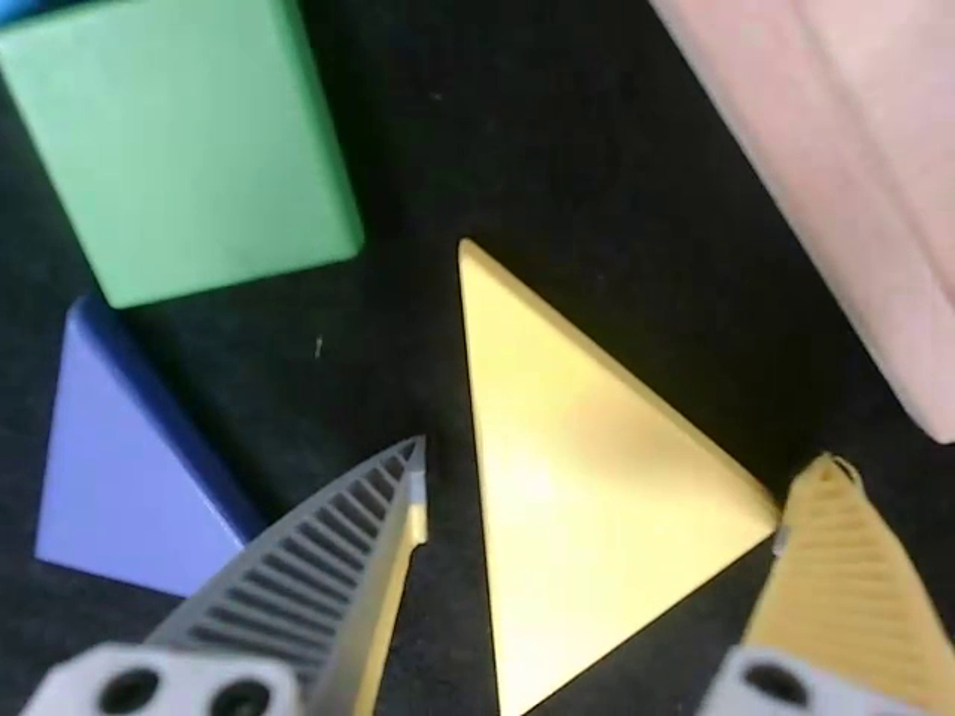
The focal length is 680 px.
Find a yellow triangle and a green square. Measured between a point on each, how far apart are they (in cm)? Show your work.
Yellow triangle: at (615, 507), depth ≈ 11.2 cm
Green square: at (176, 118), depth ≈ 8.1 cm
Offset in the image plane ≈ 8.0 cm
Depth offset = 11.2 − 8.1 = 3.1 cm
Distance = √(offset in the image plane² + depth offset²) = √(8.0² + 3.1²) = 8.6 cm
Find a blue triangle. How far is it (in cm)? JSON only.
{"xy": [143, 507], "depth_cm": 10.7}
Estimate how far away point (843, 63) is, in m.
0.084
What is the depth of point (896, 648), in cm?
7.9
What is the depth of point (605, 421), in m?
0.106
